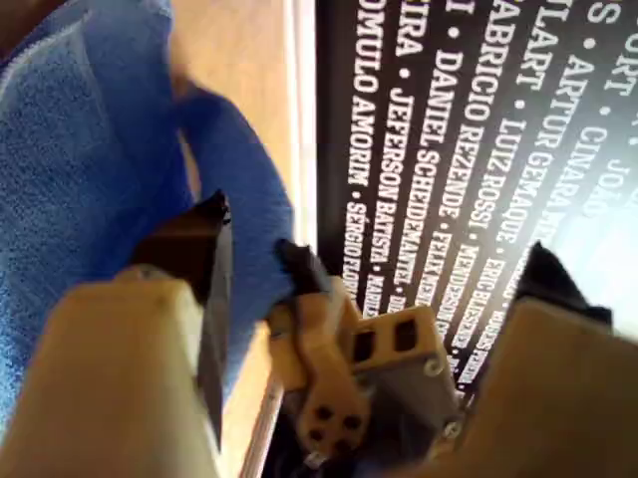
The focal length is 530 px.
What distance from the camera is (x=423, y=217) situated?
2.526ft

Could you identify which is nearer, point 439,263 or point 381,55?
point 381,55

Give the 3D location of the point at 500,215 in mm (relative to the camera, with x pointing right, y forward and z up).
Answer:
(282, 725, 43)

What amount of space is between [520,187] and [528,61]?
183mm

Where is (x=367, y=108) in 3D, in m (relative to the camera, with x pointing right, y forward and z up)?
(0.086, 0.645, 0.171)

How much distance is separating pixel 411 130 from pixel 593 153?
0.696 ft

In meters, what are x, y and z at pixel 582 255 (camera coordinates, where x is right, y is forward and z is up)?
(0.406, 0.743, -0.012)

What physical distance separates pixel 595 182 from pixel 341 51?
1.149 ft

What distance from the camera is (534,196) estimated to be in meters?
0.682

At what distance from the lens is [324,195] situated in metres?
0.789

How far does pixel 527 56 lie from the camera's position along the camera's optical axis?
1.779 feet

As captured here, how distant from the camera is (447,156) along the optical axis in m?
0.671

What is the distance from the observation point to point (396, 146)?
26.81 inches

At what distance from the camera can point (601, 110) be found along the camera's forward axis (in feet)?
1.856

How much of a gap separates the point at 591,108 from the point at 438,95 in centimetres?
16.4

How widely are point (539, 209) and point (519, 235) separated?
0.189ft

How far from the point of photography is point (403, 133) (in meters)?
0.661

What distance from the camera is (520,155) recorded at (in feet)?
2.097

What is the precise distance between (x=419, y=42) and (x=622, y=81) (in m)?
0.211

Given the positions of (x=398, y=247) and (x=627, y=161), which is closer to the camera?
(x=627, y=161)
